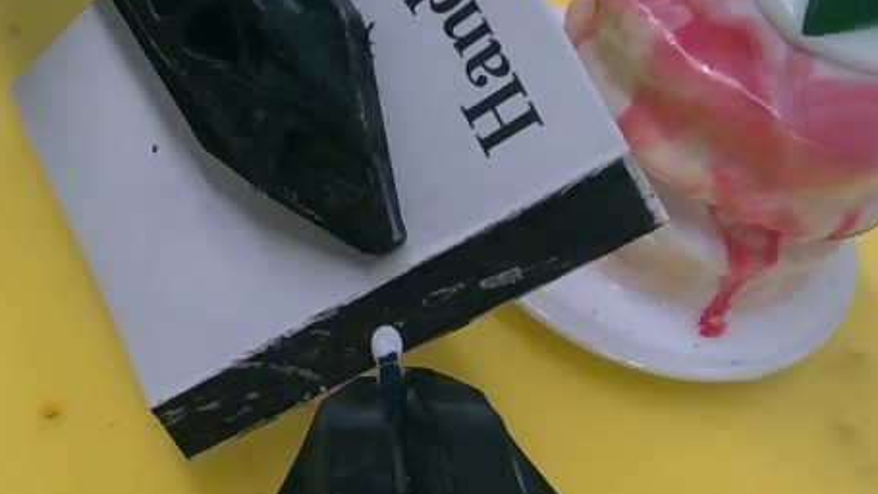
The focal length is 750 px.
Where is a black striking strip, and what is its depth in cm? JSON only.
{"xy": [597, 215], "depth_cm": 9.8}
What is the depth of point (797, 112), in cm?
13.9
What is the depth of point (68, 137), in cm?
12.8
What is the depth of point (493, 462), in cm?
7.3
